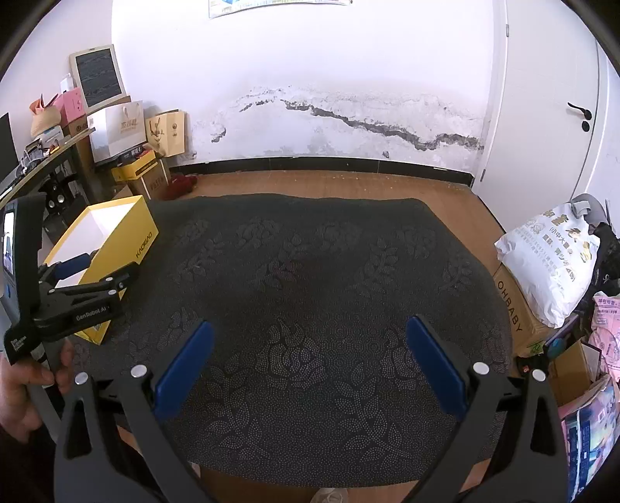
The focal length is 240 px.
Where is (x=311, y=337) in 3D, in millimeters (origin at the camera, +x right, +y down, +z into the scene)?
(0, 114, 308)

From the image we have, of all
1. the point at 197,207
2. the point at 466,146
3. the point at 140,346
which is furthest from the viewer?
the point at 466,146

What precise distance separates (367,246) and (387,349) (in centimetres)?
20.5

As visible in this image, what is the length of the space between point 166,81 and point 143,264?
162.7 centimetres

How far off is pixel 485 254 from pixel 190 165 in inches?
84.28

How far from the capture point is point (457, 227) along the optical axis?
3.923 ft

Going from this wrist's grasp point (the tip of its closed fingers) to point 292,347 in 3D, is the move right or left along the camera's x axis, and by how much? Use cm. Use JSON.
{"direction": "left", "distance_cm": 2.6}

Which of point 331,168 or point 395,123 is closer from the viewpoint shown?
point 395,123

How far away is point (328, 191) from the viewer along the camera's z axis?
1.45 m

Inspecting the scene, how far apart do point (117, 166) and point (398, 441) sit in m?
1.71

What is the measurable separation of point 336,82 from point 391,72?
1.199ft

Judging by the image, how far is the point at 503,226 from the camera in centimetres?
118.3

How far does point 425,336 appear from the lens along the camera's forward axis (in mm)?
91

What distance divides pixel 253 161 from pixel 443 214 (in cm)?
135.6

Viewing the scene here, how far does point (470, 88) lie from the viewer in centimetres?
105.4

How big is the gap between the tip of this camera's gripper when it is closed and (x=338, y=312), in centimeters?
21.6

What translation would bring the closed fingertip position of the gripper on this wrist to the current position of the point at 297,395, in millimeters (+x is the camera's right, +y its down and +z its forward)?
(-18, 134, 121)

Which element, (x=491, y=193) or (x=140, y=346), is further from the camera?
(x=491, y=193)

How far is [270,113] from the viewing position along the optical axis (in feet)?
4.54

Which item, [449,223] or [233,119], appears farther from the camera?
[233,119]

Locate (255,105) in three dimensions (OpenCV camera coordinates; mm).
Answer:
(-376, -993, 1343)

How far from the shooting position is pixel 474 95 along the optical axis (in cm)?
108.1

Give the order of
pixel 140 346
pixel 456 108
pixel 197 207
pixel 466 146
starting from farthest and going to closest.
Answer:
1. pixel 466 146
2. pixel 456 108
3. pixel 197 207
4. pixel 140 346

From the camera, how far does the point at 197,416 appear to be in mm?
219

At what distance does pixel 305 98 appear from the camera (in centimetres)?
130.7

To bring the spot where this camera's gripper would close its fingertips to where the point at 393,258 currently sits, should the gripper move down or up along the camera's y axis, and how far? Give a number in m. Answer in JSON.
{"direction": "up", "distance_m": 0.028}

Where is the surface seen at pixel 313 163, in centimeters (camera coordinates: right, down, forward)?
(1.2, -64.7, 162.1)
